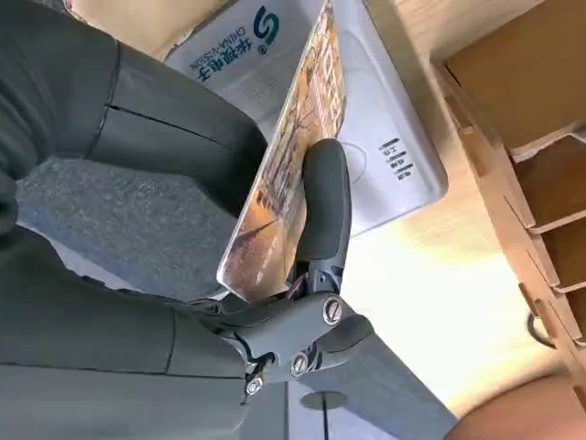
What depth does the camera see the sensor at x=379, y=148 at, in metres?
0.170
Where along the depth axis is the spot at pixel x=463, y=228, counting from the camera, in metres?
0.252
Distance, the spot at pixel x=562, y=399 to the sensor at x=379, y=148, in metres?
0.398
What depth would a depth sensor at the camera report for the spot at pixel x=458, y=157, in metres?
0.210
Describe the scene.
A dark grey robotic hand holds a thin, colorful printed card above a light wooden surface. A pale plastic device with a teal logo lies behind the card. A wooden unit with open compartments stands on the right.
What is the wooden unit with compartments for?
It is normally used to store and organize small items.
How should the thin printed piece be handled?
Grip it gently by its edges so it does not bend or get scratched.
